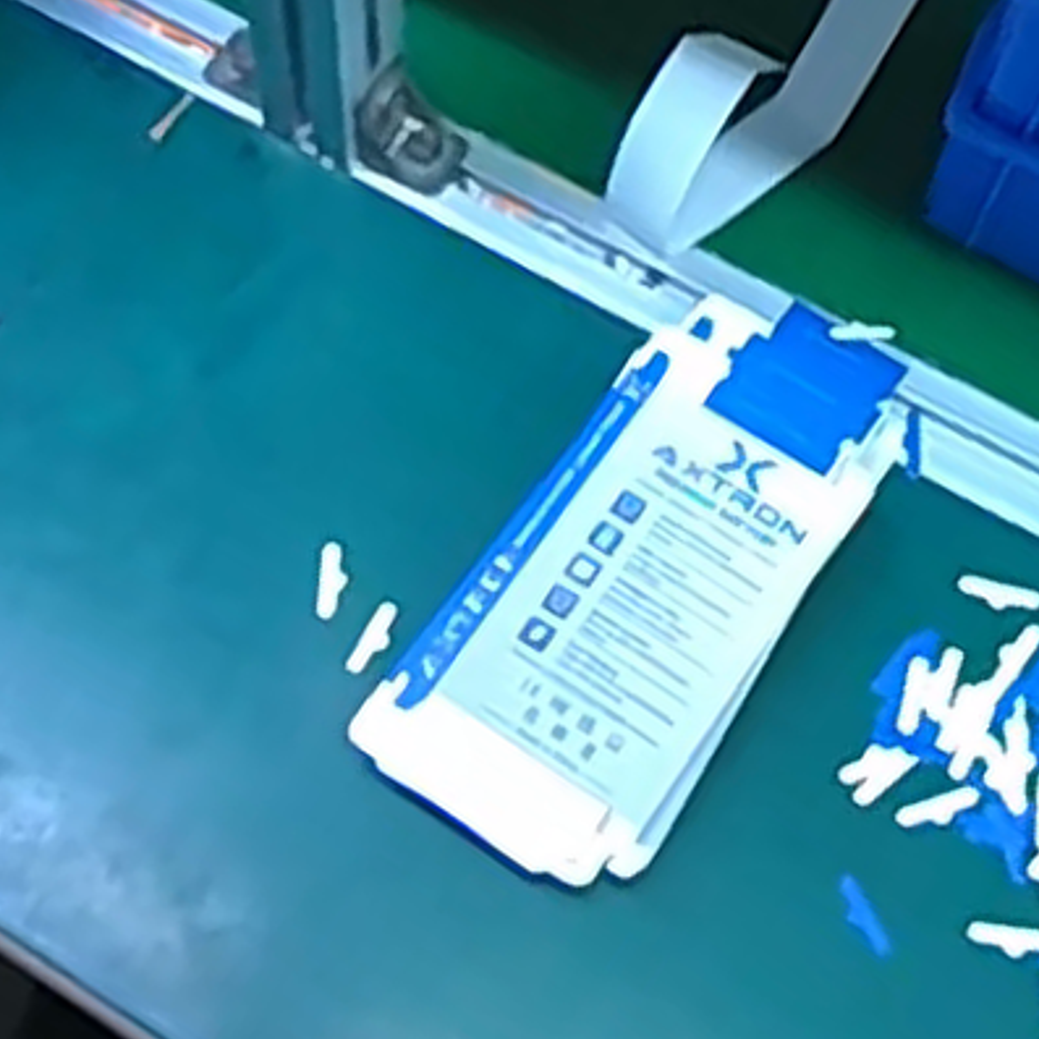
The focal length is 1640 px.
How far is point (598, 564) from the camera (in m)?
0.53
